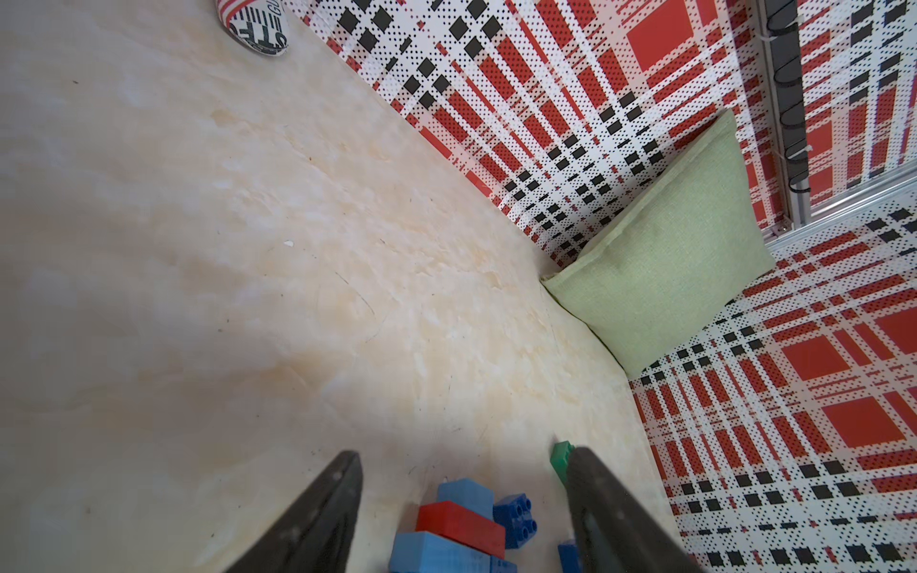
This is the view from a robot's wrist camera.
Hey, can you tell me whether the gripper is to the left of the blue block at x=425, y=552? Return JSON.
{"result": false}
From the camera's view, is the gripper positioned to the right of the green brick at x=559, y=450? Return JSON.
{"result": false}
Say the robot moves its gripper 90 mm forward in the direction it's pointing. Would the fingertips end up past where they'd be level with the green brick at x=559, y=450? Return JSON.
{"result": false}
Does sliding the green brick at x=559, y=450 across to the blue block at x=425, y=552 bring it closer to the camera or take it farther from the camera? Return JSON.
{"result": "closer"}
